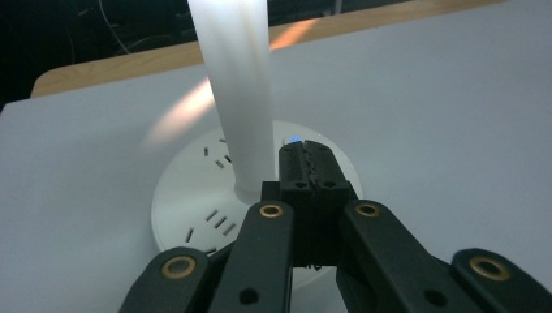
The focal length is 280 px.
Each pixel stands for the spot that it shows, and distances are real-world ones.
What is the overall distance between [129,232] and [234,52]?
0.462 ft

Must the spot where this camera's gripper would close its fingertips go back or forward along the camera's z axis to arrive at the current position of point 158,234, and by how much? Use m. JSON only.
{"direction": "forward", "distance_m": 0.026}

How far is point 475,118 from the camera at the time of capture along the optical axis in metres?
0.234

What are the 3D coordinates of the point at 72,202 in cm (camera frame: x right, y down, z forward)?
(-13.9, 3.1, 19.1)

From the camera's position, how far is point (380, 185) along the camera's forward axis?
0.191 meters

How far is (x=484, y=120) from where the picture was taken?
0.231 m

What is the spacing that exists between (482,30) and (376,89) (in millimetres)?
186

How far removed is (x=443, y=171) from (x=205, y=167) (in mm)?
163

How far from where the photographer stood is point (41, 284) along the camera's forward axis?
155mm

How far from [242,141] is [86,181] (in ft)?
0.490

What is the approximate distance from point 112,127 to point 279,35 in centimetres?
23.9

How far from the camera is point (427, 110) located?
0.794 feet

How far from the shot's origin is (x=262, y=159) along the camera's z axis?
130 mm

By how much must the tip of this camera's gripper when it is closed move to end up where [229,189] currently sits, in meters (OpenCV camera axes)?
(-0.035, 0.011, 0.042)

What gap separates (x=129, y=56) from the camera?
34.9 centimetres

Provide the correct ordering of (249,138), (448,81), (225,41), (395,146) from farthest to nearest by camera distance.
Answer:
(448,81) > (395,146) > (249,138) > (225,41)

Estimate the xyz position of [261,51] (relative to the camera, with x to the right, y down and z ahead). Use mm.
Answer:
(-5, -34, 91)

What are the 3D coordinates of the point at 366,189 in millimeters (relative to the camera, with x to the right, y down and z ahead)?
(61, 22, 190)

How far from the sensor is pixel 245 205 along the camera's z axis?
14.9 cm

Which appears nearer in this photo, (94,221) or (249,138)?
(249,138)

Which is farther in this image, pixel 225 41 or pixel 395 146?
pixel 395 146

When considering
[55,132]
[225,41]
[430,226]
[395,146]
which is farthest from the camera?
[55,132]

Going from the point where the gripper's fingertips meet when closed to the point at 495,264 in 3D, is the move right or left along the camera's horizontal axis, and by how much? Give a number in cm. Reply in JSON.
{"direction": "right", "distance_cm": 3.4}

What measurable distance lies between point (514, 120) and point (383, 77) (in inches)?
4.43

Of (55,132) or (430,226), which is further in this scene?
(55,132)

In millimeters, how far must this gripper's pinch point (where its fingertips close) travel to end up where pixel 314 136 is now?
73

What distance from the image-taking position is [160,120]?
0.795 ft
